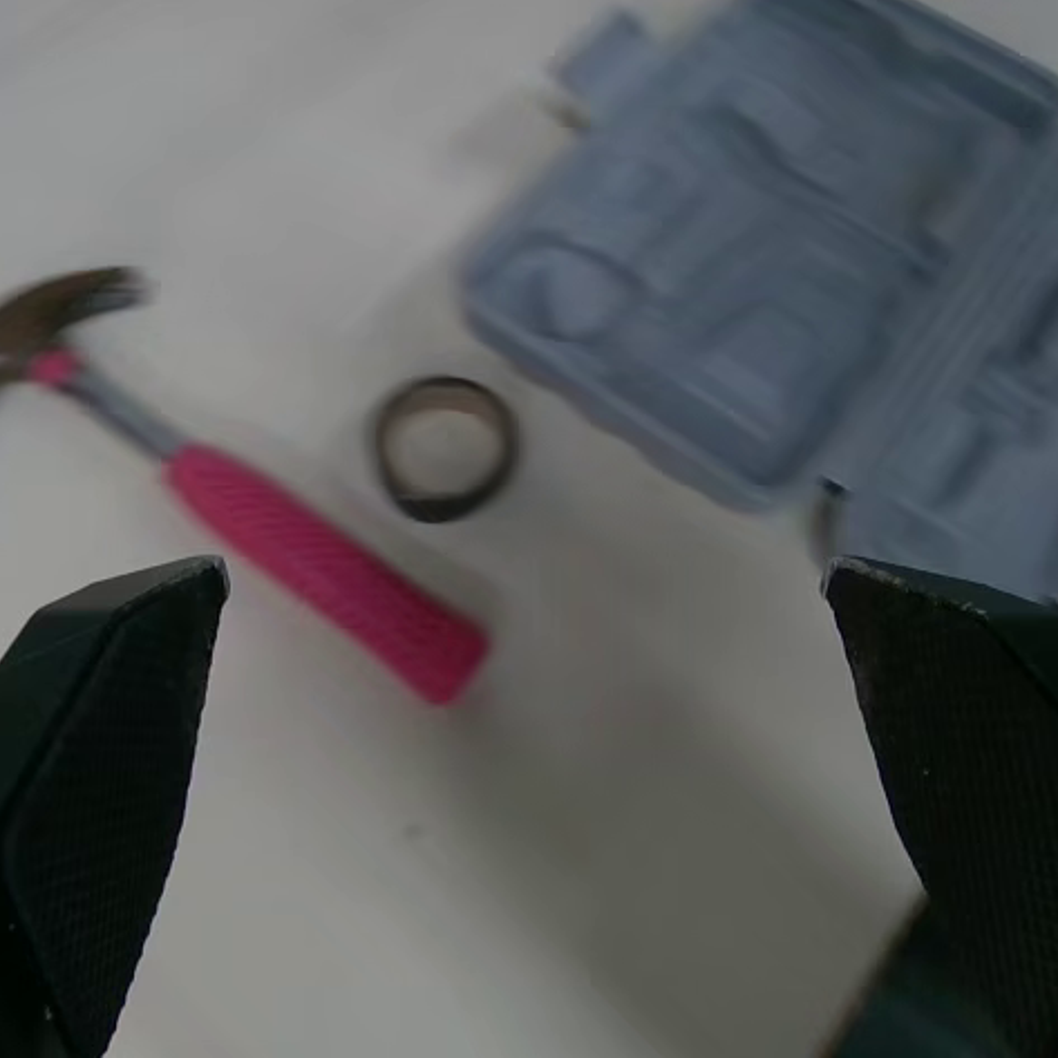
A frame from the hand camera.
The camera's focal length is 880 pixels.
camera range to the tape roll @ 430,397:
10.3 inches
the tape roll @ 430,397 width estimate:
1.6 inches
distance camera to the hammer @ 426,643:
8.8 inches
